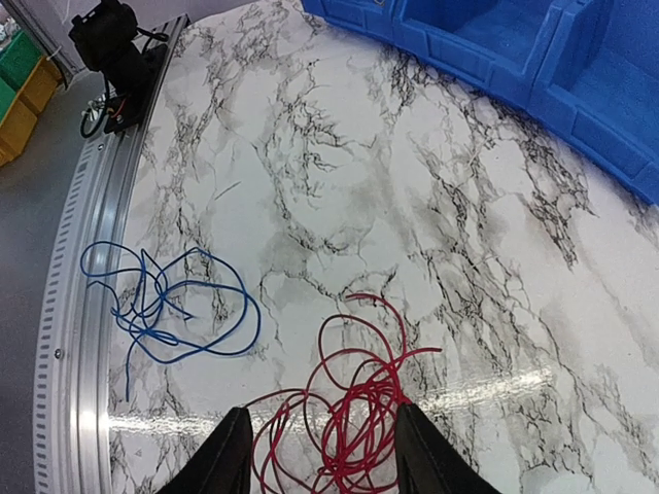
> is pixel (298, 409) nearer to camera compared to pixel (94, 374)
yes
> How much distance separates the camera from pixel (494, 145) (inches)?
around 10.8 inches
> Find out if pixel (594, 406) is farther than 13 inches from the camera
no
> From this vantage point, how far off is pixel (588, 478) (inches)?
around 5.9 inches
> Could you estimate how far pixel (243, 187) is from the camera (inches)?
around 12.2 inches
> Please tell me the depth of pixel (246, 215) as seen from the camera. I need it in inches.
around 11.7 inches
